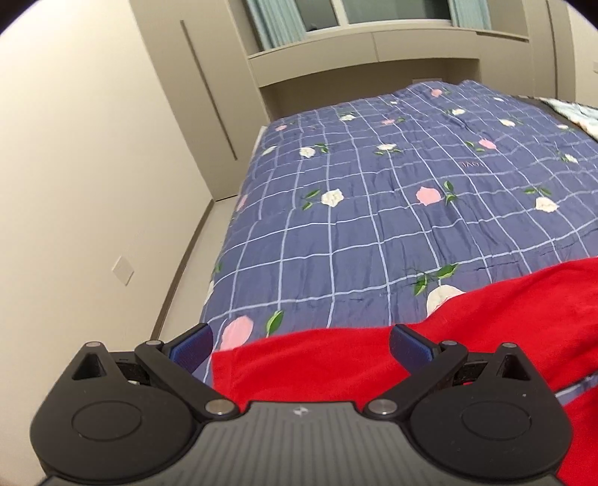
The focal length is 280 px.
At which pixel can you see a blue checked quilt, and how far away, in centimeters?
(373, 209), 40.8 centimeters

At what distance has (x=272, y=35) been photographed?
1.373 metres

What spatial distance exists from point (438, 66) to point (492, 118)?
1054 millimetres

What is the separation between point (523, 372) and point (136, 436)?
113 millimetres

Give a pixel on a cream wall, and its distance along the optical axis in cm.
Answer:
(92,168), 80.6 cm

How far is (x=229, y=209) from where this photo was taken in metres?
1.682

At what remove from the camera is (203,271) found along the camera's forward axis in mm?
1318

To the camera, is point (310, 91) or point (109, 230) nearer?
point (109, 230)

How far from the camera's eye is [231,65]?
3.936 ft

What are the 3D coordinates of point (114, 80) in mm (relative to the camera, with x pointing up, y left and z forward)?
(834, 875, 869)

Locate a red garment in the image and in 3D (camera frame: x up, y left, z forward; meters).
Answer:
(467, 336), at (-0.072, -0.154, 0.219)

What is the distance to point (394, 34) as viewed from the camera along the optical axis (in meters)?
1.052

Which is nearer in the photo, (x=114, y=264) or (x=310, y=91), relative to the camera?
(x=114, y=264)

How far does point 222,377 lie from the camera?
0.251 metres

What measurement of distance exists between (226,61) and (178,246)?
1035 millimetres

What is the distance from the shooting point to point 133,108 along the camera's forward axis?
1.025m

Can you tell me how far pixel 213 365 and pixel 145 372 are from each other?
201mm

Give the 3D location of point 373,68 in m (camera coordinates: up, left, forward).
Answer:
(1.112, -0.414, 1.298)

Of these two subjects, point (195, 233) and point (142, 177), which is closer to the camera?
point (142, 177)

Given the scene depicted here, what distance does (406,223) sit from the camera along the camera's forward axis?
36.5 cm
